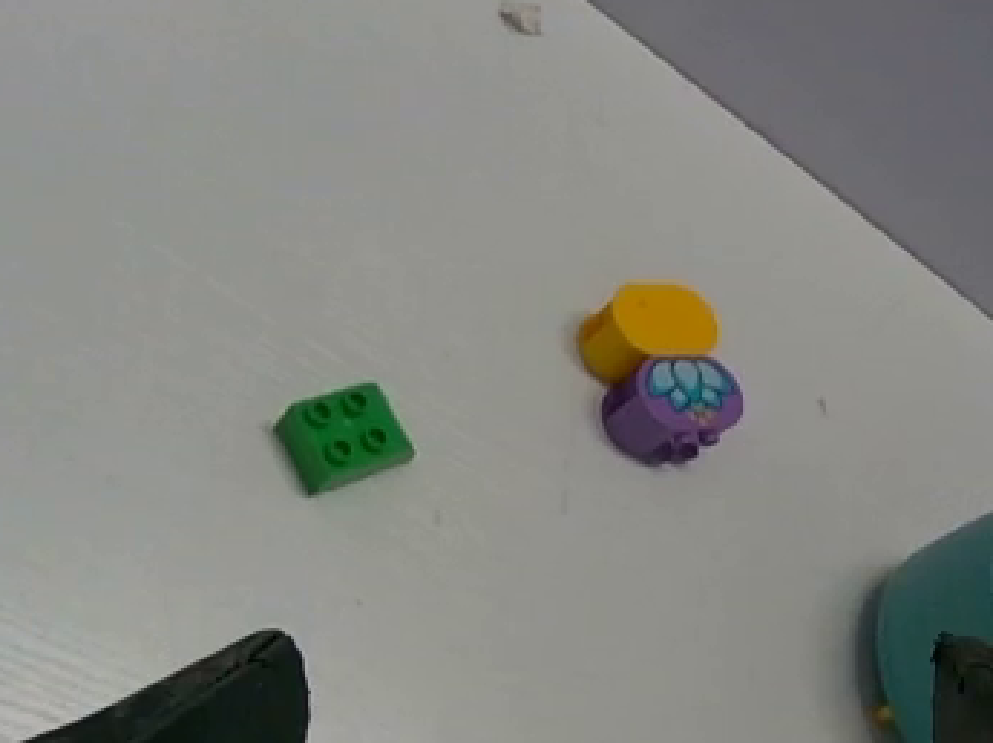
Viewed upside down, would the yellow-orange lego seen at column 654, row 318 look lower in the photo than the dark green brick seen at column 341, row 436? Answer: yes
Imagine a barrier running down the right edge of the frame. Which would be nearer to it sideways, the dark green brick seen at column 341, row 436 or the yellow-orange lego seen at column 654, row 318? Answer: the yellow-orange lego
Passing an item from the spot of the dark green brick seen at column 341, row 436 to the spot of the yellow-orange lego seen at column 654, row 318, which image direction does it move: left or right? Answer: right
